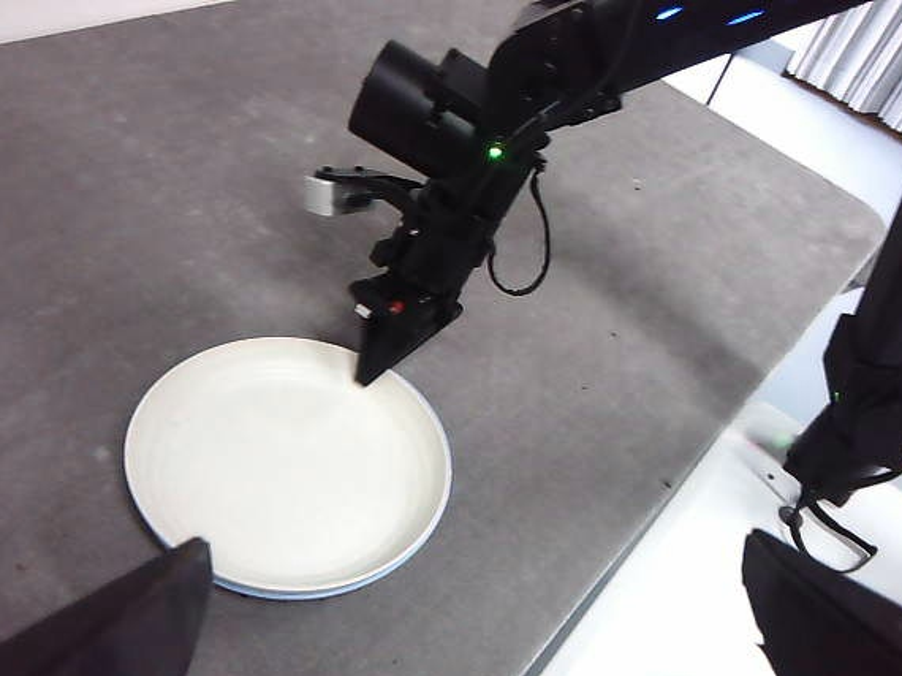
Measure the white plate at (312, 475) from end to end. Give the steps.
Actual size ≈ 20.9 cm
Opposite edges: (125, 467), (450, 467)
Size in pixels = 450 - 125 = 325 px
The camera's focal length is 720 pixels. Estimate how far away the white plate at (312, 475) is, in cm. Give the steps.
Distance from the camera = focal length · actual size / size in pixels = 720 · 20.9 / 325 = 46.3 cm
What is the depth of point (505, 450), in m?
0.553
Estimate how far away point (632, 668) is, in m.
0.460
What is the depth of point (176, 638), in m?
0.109
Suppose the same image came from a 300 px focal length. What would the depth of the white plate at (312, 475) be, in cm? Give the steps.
Distance from the camera = focal length · actual size / size in pixels = 300 · 20.9 / 325 = 19.3 cm
